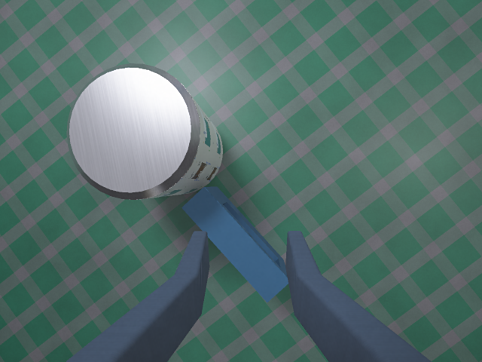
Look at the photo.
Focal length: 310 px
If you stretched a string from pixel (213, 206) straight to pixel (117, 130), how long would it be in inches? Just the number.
3.1
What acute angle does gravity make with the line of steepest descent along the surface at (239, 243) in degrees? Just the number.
90
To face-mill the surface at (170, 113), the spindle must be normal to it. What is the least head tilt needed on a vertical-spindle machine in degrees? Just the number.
0
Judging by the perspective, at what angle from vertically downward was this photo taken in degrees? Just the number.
4
